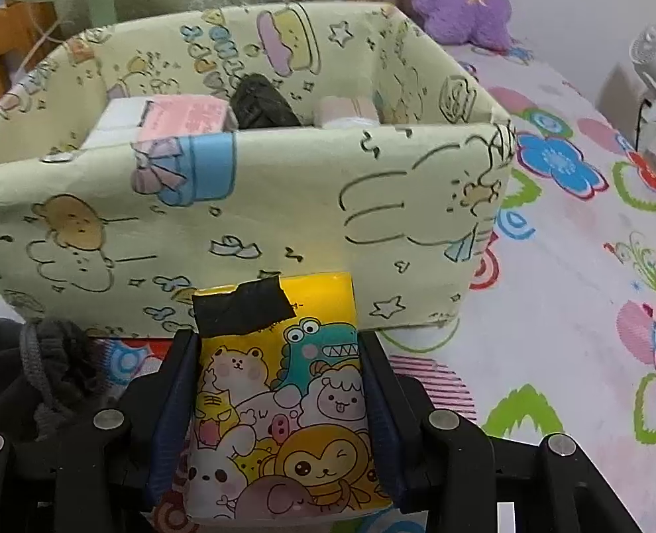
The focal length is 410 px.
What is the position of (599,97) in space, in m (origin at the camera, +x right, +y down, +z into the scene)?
(0.569, -0.325, 0.647)

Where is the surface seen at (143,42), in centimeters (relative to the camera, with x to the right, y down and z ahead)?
(-10.4, -13.0, 19.2)

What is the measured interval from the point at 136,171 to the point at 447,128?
83mm

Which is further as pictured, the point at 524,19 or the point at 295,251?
the point at 524,19

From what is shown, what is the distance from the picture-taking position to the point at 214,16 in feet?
0.628

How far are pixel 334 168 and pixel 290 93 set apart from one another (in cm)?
15.1

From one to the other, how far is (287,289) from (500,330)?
0.109m

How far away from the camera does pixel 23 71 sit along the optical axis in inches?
20.09

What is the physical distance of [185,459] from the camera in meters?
0.097

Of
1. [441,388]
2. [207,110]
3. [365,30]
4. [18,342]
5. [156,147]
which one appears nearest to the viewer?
[156,147]

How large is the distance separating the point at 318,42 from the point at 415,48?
0.071 metres

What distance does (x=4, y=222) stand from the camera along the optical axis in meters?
0.097

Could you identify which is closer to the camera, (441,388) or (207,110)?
(441,388)

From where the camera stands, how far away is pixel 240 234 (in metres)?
0.117

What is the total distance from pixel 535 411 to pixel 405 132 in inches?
5.04

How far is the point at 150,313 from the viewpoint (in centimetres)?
14.3

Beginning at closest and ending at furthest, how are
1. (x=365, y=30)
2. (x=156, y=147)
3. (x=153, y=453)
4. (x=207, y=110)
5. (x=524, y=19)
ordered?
1. (x=153, y=453)
2. (x=156, y=147)
3. (x=207, y=110)
4. (x=365, y=30)
5. (x=524, y=19)

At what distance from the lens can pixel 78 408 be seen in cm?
12.6

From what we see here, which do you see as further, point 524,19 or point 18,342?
point 524,19

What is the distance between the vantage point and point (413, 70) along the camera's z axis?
0.553 feet

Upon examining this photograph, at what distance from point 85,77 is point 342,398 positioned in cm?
22.1

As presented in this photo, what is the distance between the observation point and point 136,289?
0.426ft

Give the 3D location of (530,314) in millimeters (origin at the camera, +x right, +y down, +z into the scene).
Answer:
(100, 25, 182)
